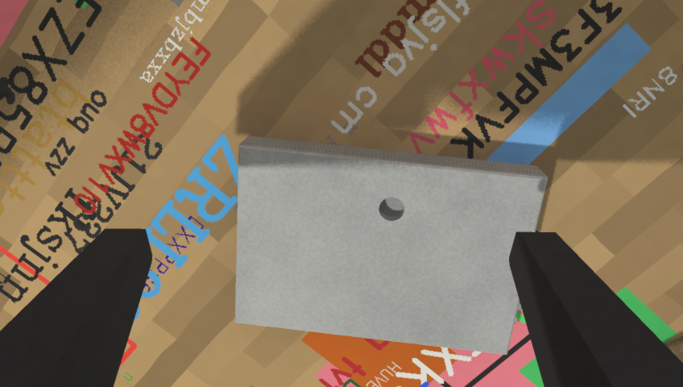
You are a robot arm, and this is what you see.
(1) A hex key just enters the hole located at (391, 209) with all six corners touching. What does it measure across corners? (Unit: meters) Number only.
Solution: 0.006
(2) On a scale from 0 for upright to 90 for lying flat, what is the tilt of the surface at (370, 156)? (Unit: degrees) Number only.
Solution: 2
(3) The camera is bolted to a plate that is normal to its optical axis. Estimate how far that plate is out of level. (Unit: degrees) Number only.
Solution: 20
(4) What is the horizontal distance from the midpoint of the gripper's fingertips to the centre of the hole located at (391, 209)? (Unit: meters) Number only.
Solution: 0.012
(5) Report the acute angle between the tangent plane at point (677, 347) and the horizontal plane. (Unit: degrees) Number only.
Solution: 90
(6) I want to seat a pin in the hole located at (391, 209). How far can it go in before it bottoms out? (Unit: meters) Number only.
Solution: 0.003
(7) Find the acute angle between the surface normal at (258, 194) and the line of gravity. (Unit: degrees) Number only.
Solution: 0
